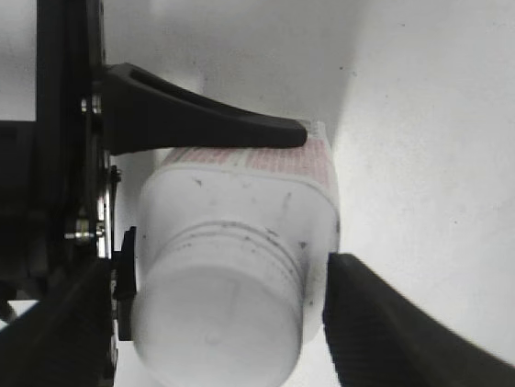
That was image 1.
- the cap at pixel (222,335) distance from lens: 9.7 cm.
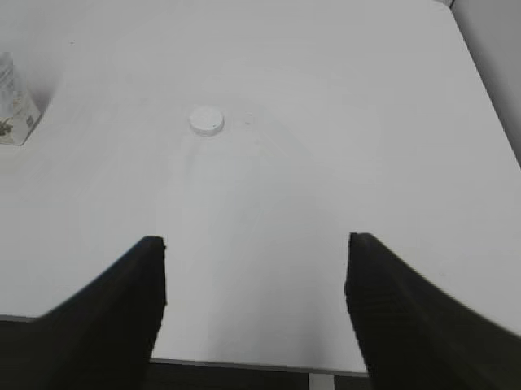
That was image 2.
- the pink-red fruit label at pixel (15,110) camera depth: 41.6 cm.
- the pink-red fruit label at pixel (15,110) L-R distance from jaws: 24.5 cm left.
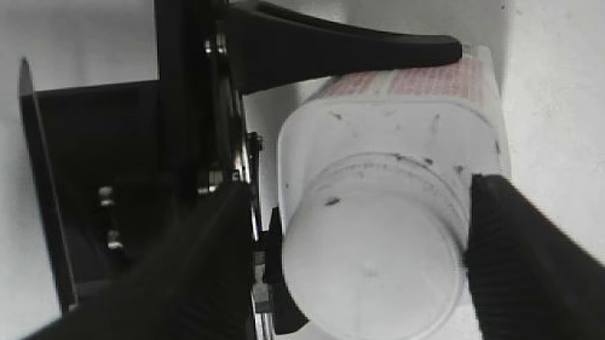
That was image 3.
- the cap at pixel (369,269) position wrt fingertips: 0.2 cm right; 0.8 cm down; 0.6 cm back.
